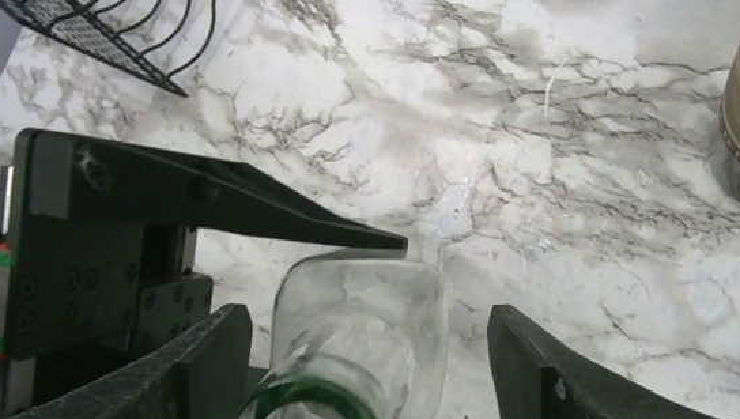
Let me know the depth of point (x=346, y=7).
approximately 45.9 cm
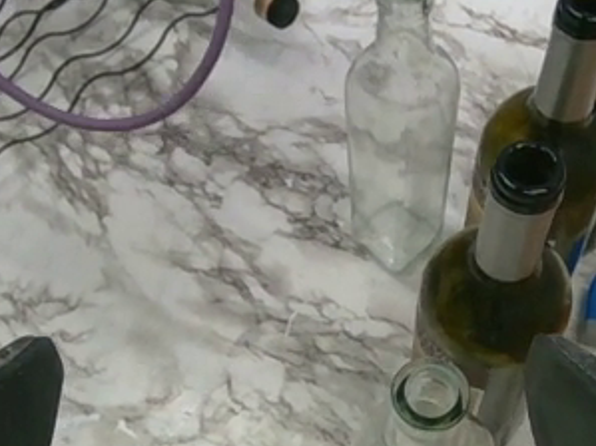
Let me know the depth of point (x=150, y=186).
approximately 69.1 cm
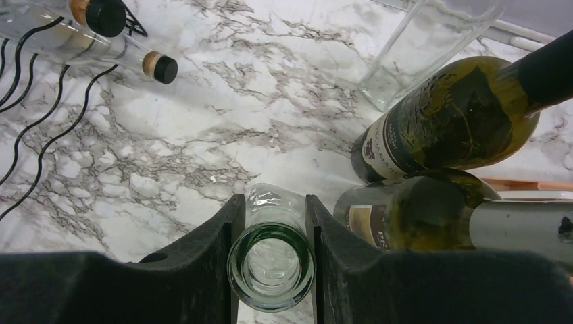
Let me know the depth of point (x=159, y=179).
approximately 35.7 cm
